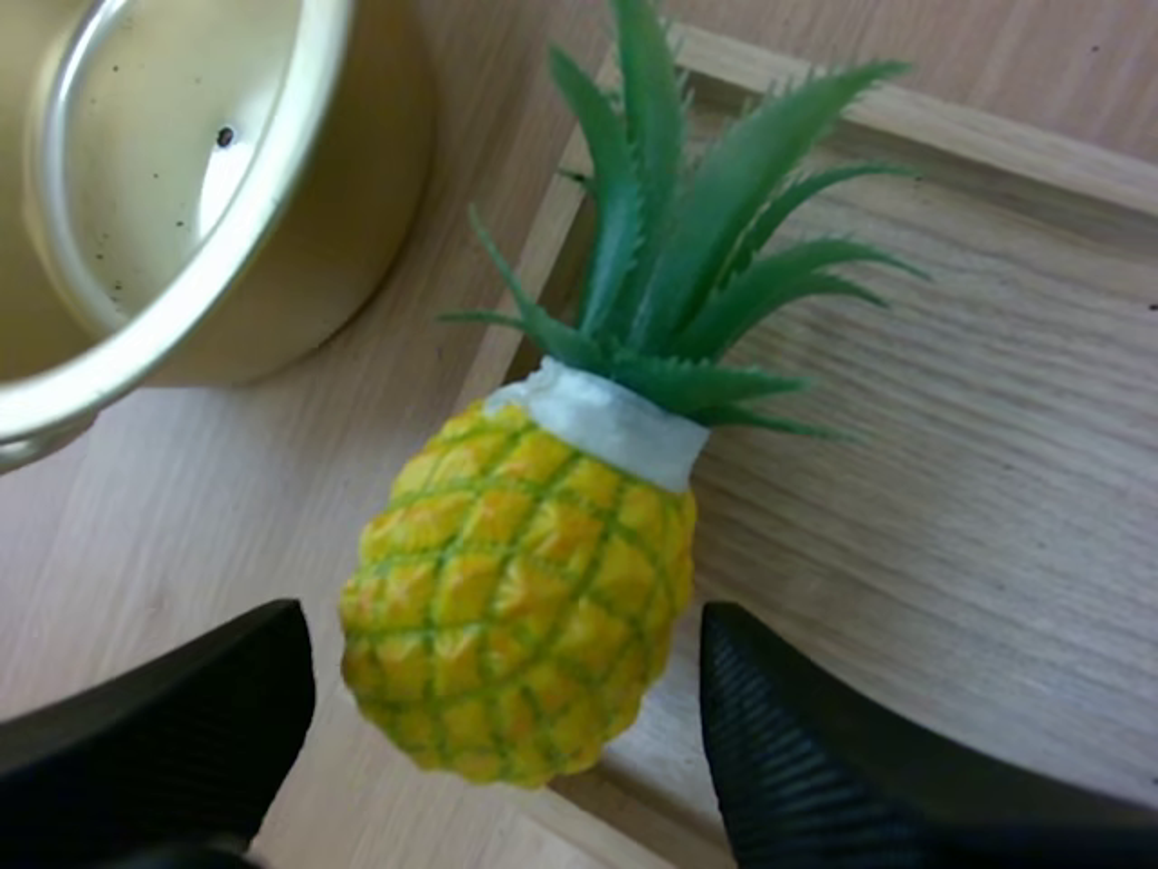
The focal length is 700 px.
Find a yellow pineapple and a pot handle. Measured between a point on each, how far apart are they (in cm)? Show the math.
Yellow pineapple: at (516, 596), depth ≈ 10.4 cm
Pot handle: at (9, 457), depth ≈ 13.6 cm
Difference across the image ≈ 10.4 cm
Depth difference = 13.6 - 10.4 = 3.2 cm
Total distance = √(difference across the image² + depth difference²) = √(10.4² + 3.2²) = 10.9 cm
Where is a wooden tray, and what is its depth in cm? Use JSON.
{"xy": [959, 560], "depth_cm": 13.9}
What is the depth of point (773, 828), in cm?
8.1
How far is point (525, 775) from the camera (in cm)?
11.3
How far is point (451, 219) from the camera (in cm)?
18.0
